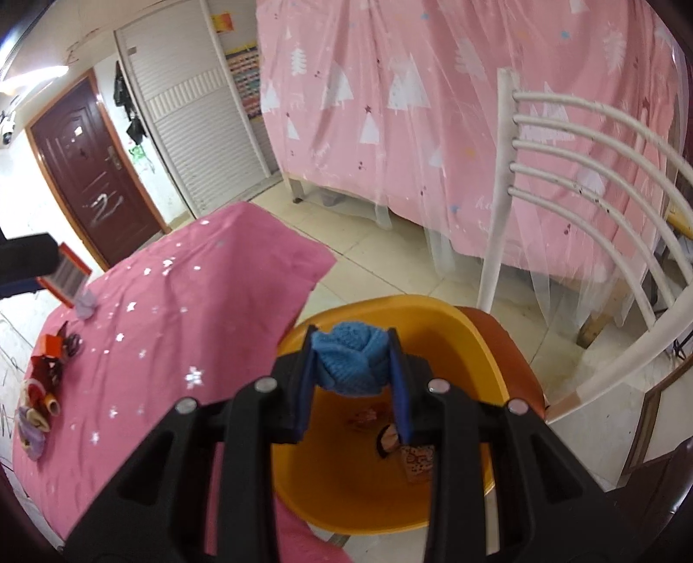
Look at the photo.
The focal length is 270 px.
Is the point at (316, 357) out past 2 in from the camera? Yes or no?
yes
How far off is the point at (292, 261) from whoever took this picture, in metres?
Looks like 0.314 m.
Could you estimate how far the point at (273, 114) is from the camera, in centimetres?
Roughly 140.7 cm.
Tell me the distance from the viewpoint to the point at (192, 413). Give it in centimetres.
6.0 cm or so.
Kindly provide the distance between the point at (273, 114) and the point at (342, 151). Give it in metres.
About 0.639 m.
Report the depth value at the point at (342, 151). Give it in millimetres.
1203 mm from the camera.
